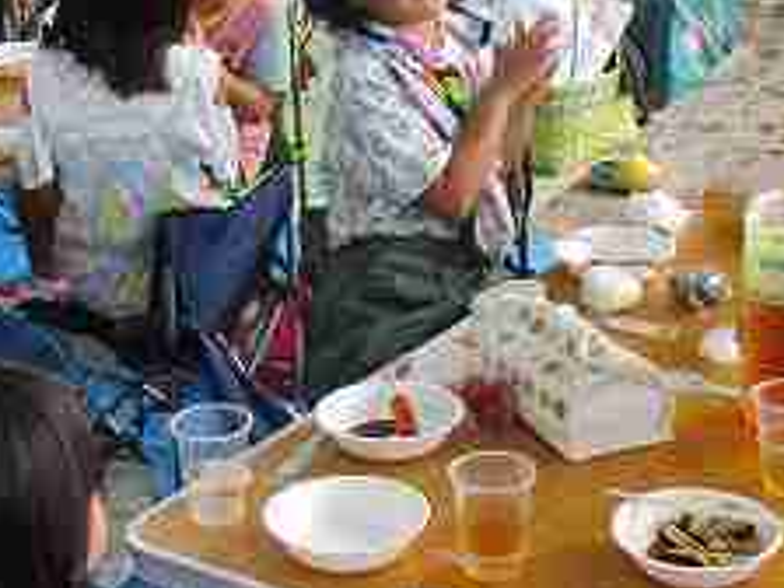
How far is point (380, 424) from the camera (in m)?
2.445
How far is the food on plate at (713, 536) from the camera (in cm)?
215.5
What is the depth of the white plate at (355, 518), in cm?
223.4
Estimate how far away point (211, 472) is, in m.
2.365
